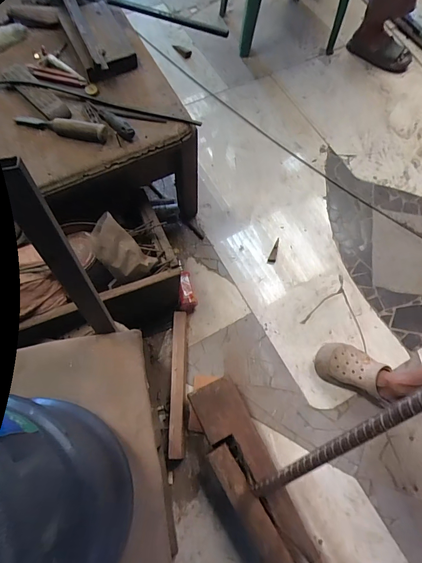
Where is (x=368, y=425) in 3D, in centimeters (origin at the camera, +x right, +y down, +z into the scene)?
(25.9, 23.7, 56.9)

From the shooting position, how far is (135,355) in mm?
525

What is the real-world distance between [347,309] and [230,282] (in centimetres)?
37.7

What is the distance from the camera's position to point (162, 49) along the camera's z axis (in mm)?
1506

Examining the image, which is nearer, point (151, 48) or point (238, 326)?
point (238, 326)

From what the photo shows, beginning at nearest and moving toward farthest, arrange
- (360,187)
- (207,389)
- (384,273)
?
(207,389) → (384,273) → (360,187)

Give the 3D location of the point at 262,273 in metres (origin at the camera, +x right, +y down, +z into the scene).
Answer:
(0.168, -0.026, 1.123)

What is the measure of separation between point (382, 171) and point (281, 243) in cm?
52.3

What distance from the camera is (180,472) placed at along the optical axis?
2.958ft

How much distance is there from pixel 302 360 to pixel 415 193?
783 mm

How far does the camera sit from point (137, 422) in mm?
503

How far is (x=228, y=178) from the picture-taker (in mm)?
1256

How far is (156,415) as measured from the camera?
938 millimetres

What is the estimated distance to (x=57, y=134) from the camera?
0.756 meters

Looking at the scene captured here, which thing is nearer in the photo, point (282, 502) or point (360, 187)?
point (282, 502)

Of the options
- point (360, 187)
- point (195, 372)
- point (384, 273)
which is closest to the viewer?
point (195, 372)

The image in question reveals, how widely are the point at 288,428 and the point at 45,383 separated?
0.677 metres

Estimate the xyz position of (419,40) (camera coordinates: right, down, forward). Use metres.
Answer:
(0.962, -1.108, 1.592)

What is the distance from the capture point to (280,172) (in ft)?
4.207

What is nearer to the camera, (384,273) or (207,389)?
(207,389)

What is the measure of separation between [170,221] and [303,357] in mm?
596

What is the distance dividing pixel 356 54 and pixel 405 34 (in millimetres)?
267

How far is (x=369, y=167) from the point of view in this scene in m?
1.322
